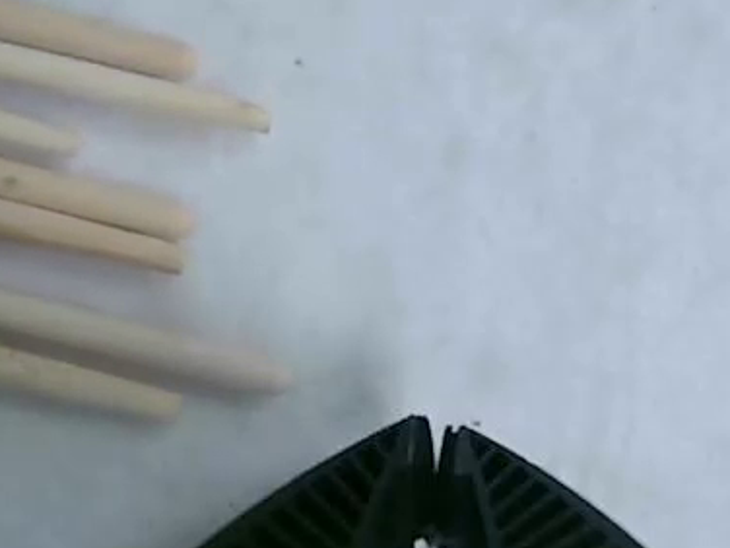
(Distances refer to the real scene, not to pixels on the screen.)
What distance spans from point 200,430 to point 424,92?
65 millimetres

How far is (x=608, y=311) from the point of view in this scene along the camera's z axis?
153 mm

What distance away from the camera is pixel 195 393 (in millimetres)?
137

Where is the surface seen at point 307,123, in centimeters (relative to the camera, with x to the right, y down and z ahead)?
(-0.9, -2.4, 14.2)

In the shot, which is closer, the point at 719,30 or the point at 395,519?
the point at 395,519

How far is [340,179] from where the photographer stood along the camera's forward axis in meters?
0.14

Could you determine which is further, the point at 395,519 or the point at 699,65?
the point at 699,65

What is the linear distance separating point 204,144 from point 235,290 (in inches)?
0.90

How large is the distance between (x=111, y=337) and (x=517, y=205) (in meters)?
0.07

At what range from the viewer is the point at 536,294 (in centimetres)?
15.0

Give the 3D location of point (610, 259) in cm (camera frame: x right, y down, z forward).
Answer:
(4.4, -0.3, 15.4)

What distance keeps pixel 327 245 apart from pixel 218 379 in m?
0.03

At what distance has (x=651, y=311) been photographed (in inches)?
6.05

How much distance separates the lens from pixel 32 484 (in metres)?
0.13

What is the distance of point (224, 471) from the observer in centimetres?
13.8

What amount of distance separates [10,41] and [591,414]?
109 millimetres

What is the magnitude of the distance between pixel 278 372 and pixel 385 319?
0.063 ft

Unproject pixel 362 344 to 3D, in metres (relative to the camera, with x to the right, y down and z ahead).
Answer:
(0.000, 0.012, 0.143)

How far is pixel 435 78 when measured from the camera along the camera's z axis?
0.486 feet

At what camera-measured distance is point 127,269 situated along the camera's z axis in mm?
136
